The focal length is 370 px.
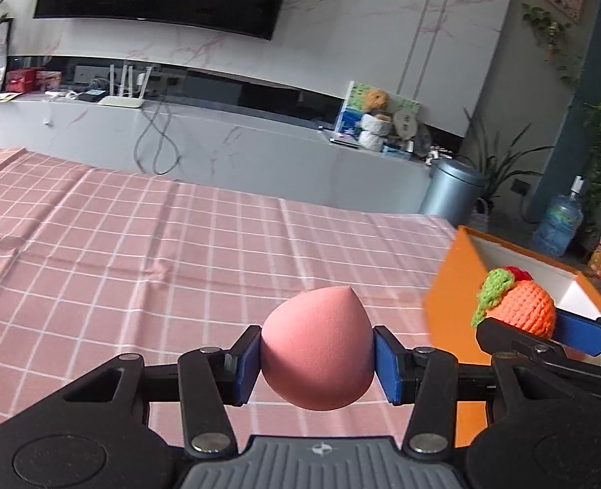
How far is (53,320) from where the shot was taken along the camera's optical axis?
0.286m

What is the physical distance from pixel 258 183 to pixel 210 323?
4.423 feet

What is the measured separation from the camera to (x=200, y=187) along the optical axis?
61.8 centimetres

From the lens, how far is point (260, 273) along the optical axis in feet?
1.457

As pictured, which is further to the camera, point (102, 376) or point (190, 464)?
point (102, 376)

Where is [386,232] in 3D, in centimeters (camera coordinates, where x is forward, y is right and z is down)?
(64.7, 15.2, -2.2)

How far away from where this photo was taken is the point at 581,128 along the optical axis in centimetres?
195.3

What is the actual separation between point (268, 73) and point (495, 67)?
1293 millimetres

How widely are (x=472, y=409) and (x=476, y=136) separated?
206.0cm

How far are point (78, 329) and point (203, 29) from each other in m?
1.622

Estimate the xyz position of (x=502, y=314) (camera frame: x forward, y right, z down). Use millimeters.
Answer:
(168, 104, 36)

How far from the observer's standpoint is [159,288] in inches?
14.58

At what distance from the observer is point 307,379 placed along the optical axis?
125mm

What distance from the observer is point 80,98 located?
4.461 ft

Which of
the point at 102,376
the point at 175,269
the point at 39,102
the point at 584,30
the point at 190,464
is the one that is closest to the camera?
the point at 190,464

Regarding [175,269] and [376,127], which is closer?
[175,269]

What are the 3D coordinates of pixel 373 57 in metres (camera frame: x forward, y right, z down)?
(1.652, 0.353, -0.929)

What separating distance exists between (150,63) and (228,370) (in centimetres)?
181.2

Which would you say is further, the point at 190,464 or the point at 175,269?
the point at 175,269

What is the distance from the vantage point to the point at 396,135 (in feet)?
5.805

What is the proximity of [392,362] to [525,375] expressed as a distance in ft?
0.141

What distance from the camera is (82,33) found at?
1.361 m

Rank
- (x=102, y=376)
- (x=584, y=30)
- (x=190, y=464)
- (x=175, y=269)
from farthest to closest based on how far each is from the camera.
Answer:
(x=584, y=30)
(x=175, y=269)
(x=102, y=376)
(x=190, y=464)
